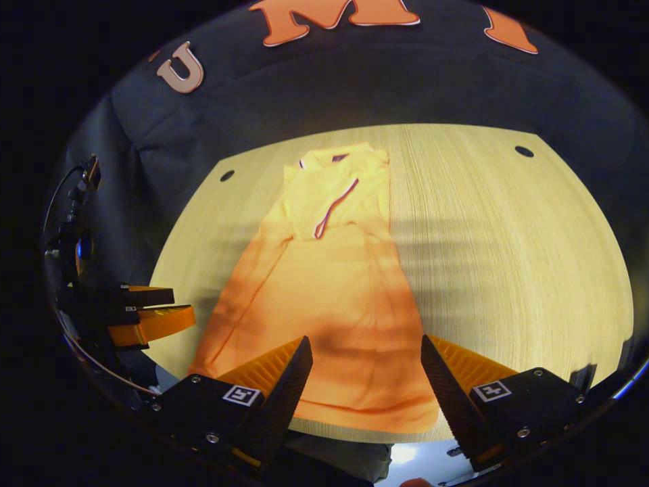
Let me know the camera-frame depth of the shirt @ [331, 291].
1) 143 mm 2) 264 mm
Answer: 2
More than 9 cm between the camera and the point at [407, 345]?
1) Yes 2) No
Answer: 1
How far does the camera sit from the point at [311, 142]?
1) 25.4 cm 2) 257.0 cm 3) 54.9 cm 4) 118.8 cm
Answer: 3
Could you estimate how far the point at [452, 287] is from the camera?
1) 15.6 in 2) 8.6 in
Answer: 2
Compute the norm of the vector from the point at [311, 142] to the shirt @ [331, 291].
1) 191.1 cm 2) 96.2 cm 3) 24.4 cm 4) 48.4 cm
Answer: 4
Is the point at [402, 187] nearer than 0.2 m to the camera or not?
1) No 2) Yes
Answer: 1
